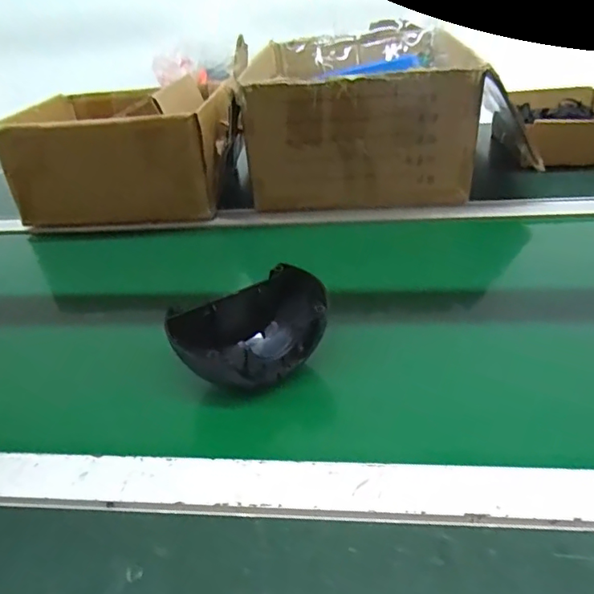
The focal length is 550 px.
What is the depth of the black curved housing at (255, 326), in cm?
47.5
